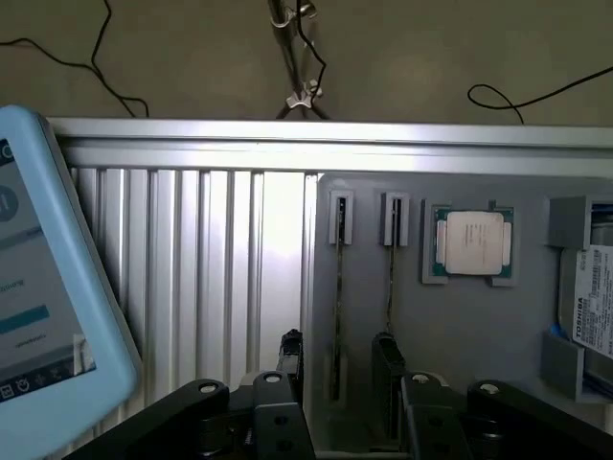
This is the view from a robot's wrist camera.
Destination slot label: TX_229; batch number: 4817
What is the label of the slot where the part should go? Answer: TX_229
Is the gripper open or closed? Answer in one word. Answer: Open
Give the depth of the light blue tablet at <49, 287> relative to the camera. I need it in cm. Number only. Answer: 25
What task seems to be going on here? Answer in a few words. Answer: Handling computer parts
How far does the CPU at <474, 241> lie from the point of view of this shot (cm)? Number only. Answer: 25
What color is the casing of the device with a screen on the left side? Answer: Light blue
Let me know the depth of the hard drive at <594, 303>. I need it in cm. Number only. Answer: 22
